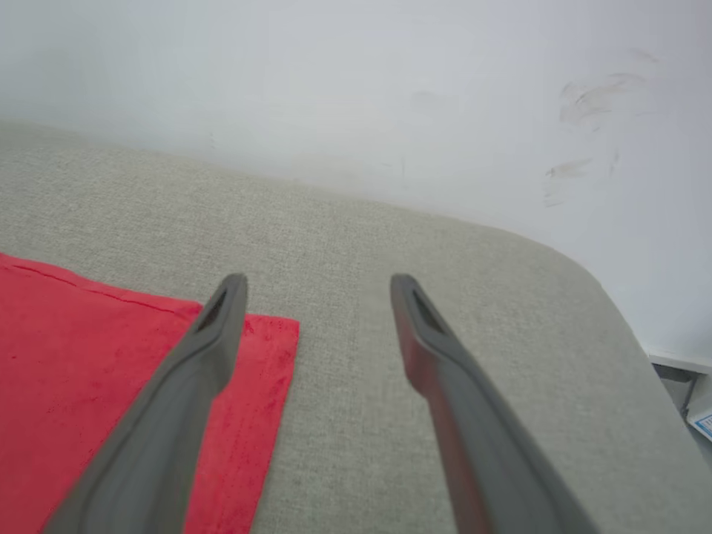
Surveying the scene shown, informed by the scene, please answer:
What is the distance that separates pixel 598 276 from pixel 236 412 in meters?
0.61

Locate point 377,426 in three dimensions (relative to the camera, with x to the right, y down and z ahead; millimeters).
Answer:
(11, 85, 195)

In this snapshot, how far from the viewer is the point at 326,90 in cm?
43.8

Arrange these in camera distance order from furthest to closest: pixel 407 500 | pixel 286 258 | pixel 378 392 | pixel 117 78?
pixel 117 78 > pixel 286 258 > pixel 378 392 > pixel 407 500

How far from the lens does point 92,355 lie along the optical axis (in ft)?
0.56

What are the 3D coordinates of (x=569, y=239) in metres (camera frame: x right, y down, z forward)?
(0.309, -0.040, 0.561)

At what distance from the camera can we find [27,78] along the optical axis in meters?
0.43

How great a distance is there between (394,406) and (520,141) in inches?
15.59

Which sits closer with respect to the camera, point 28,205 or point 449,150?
point 28,205

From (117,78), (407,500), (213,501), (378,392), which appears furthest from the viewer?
(117,78)

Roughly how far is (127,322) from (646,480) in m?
0.32

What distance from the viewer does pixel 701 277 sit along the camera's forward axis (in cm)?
59.2

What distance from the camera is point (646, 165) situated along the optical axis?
47.9 cm

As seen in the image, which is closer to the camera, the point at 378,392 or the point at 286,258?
the point at 378,392

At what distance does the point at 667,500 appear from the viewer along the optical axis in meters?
0.22

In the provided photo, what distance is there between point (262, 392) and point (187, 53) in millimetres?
426

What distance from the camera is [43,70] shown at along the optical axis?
426 millimetres

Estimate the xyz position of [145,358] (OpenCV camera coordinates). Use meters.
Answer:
(-0.110, 0.048, 0.177)

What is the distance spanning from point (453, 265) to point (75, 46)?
525 mm

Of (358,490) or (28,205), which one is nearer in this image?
(358,490)

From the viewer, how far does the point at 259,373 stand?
7.55 inches

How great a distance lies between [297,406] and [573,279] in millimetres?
295

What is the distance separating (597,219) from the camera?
53.5 centimetres
